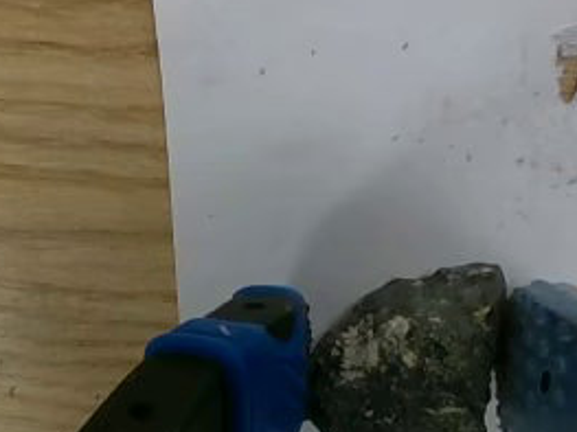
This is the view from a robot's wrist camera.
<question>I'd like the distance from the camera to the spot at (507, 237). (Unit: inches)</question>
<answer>It's 4.4in away.</answer>
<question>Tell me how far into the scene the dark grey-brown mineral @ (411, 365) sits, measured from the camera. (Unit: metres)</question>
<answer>Estimated at 0.122m.</answer>
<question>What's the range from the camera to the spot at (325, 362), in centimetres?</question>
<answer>About 12.7cm.</answer>
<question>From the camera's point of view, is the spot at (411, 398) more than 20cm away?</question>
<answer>no</answer>
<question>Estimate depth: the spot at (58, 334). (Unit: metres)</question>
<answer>0.125m from the camera.</answer>
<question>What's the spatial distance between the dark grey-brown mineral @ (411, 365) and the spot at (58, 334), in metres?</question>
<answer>It comes to 0.051m.</answer>
